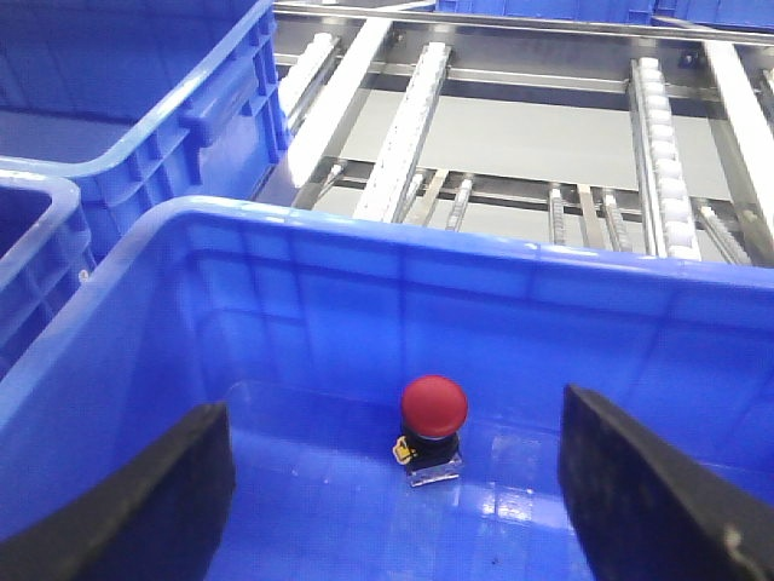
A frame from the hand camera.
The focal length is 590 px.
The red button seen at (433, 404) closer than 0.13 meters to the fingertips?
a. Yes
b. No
b. No
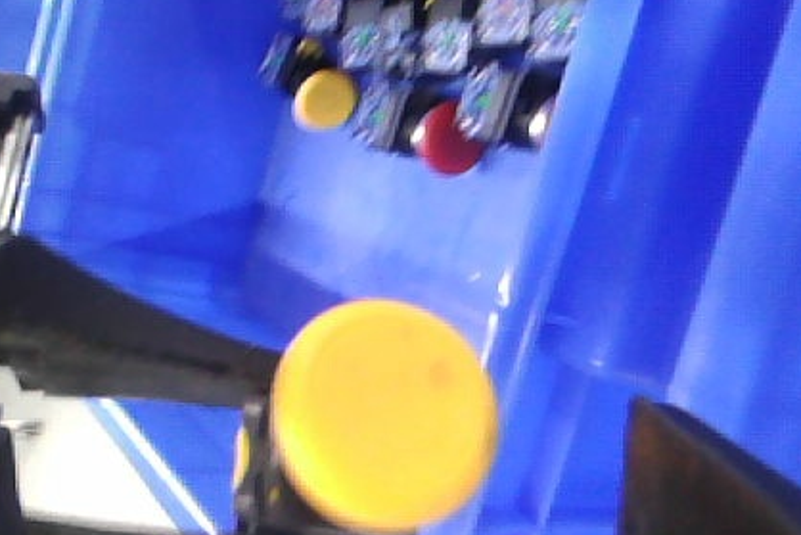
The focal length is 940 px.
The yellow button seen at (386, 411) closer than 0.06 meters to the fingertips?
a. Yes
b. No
a. Yes
